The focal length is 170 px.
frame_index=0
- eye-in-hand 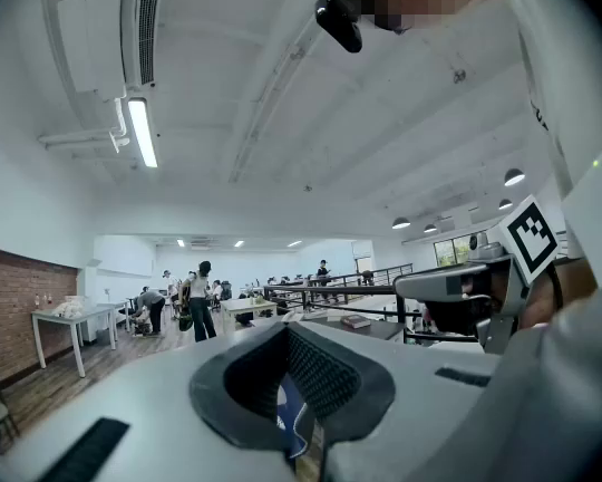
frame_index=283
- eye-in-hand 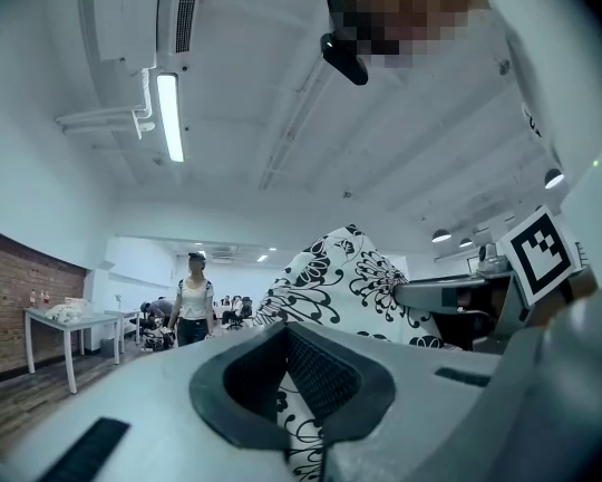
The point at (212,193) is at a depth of 3.0m.
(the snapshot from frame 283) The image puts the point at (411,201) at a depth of 4.7m.
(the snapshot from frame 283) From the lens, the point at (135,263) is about 3.1m away.
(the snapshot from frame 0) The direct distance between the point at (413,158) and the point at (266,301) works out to 4.8m.
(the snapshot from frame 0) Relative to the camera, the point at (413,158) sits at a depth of 3.7m.
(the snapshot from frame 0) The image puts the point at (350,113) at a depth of 2.5m.
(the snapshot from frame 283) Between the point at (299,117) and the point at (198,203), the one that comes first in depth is the point at (299,117).
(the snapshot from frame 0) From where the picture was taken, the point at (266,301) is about 3.0m away.
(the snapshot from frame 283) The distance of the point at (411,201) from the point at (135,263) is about 8.0m.
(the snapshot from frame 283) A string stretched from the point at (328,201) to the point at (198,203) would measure 3.0m.
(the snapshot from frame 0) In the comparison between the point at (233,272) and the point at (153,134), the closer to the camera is the point at (153,134).
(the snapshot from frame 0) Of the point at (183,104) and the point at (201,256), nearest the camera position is the point at (183,104).
